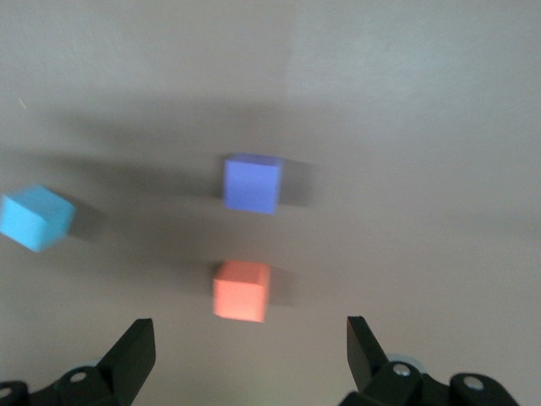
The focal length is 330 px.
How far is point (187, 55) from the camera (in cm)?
41.4
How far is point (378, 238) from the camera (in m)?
0.461
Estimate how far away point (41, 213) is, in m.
0.464
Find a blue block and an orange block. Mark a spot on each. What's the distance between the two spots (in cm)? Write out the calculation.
Blue block: pixel (36, 217), depth ≈ 45.7 cm
Orange block: pixel (241, 282), depth ≈ 45.2 cm
Difference in the image plane ≈ 30.3 cm
Depth difference = 45.7 − 45.2 = 0.5 cm
Total distance = √(difference in the image plane² + depth difference²) = √(30.3² + 0.5²) = 30.3 cm
